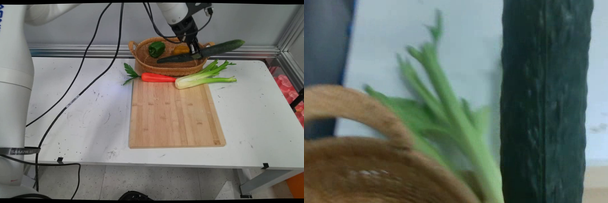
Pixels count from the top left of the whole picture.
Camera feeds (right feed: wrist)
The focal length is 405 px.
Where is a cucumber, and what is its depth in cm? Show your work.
Pixel: (545, 129)
Endpoints: (500, 137), (585, 142)
Apparent span = √((585 - 500)² + (142 - 137)²) = 85 px
True span ≈ 3.0 cm
Depth = focal length · true span / apparent span = 405 · 3.0 / 85 = 14.3 cm
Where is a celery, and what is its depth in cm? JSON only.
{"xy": [452, 121], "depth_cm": 38.6}
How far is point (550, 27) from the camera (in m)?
0.130
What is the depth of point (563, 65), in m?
0.133
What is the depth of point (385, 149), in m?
0.334
